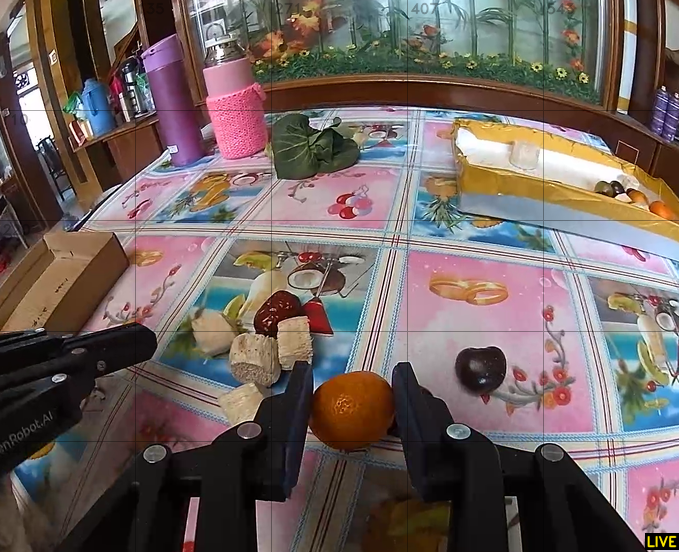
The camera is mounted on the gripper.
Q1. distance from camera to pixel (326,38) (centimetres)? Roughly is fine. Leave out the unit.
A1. 104

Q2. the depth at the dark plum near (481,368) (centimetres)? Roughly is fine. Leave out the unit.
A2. 14

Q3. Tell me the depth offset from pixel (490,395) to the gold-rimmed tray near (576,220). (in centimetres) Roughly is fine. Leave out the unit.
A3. 7

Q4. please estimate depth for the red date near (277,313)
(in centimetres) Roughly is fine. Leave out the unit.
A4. 18

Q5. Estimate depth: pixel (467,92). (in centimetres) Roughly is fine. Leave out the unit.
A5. 96

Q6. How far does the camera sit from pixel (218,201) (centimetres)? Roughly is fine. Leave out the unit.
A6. 33

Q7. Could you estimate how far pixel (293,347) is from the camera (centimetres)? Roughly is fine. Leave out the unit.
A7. 16

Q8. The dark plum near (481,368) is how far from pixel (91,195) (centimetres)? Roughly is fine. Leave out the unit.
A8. 249

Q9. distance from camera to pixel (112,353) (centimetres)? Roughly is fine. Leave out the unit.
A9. 11

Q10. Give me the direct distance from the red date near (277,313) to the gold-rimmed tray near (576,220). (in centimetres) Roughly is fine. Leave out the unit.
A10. 26

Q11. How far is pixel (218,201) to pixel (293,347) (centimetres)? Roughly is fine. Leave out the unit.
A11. 24

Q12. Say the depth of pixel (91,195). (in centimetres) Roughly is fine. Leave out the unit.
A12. 170

